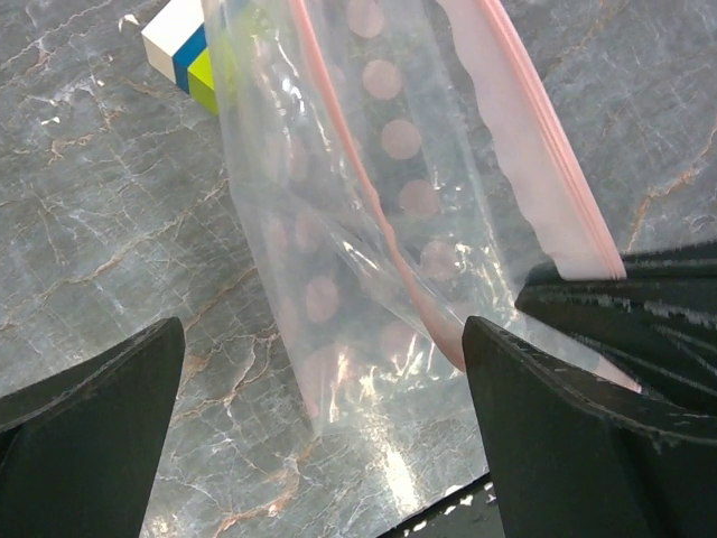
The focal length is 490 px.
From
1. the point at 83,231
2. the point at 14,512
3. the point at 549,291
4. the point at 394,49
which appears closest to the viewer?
the point at 14,512

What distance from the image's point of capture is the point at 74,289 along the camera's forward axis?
24.5 cm

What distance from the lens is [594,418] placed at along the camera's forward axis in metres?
0.079

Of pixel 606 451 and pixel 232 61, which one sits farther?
pixel 232 61

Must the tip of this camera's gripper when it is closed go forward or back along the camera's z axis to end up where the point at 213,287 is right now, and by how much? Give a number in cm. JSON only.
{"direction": "forward", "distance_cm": 11.8}

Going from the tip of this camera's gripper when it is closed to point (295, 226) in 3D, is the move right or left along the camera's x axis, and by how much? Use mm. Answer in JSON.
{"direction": "left", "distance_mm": 26}

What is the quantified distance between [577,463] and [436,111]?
0.269m

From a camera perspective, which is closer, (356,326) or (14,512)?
(14,512)

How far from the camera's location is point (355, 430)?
0.282m

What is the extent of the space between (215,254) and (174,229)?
0.027 meters

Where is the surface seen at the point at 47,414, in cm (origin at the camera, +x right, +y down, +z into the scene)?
(-5.1, 2.4, 7.6)

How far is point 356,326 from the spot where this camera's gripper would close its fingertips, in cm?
13.9

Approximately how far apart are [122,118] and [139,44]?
4.5 centimetres

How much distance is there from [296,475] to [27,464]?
22.0 centimetres

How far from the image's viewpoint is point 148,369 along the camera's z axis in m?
0.116

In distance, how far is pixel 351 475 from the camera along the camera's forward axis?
0.279 metres

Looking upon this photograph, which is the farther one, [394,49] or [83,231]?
[394,49]

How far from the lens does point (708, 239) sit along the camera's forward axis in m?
0.374

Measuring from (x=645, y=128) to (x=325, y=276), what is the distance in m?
0.268

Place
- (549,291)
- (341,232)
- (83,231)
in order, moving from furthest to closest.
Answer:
(341,232) → (83,231) → (549,291)

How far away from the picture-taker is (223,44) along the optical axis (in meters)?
0.249

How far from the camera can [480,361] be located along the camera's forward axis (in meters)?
0.136

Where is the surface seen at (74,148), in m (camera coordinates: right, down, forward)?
(-0.154, -0.065, 0.252)

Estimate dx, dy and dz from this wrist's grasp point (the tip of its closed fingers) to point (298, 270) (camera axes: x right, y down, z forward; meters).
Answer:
(-0.024, -0.018, 0.131)

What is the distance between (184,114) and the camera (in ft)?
0.887

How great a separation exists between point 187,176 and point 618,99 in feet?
1.015

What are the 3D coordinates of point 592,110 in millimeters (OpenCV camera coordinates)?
(166, -113, 354)
